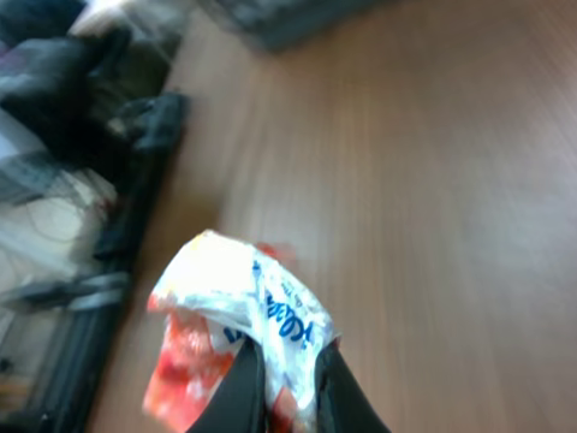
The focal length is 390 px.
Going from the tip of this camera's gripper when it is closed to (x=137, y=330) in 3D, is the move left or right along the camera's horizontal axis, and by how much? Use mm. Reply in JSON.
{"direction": "left", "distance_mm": 121}

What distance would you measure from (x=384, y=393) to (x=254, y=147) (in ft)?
0.800

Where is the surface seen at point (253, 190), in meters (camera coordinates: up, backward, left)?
(0.022, -0.328, 0.030)

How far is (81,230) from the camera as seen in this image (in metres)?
0.383

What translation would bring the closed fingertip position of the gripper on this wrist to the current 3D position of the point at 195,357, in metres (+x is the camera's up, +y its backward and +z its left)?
(-0.004, -0.012, 0.026)

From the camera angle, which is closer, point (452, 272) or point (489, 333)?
point (489, 333)

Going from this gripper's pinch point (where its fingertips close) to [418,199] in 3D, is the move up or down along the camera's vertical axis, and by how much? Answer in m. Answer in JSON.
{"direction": "up", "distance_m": 0.045}

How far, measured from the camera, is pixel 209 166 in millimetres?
385

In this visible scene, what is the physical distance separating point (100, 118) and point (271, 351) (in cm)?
35.9

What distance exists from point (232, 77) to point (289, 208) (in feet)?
0.805

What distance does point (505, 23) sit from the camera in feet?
0.913

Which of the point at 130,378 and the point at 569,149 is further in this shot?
the point at 130,378

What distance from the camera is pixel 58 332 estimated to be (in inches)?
12.87

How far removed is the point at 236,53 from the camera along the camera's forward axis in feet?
1.647

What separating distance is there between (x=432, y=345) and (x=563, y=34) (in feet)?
0.714

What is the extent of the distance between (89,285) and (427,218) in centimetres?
27.3

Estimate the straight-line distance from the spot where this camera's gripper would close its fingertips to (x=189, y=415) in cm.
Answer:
4.0

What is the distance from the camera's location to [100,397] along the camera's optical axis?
0.956 ft

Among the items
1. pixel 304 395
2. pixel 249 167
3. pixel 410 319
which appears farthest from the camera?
pixel 249 167

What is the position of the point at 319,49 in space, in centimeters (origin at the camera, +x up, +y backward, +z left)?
(17.0, -39.6, -3.1)

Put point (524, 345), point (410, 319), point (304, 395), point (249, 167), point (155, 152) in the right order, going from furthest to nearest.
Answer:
point (155, 152) → point (249, 167) → point (410, 319) → point (524, 345) → point (304, 395)

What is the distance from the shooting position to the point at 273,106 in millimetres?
383

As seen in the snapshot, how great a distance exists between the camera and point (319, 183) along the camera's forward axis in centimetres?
29.1

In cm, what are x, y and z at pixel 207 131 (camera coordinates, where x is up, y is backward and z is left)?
(9.3, -42.7, 8.8)

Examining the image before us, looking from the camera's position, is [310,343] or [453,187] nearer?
[310,343]

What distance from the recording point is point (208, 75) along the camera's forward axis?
511 mm

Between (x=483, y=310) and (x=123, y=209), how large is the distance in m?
0.312
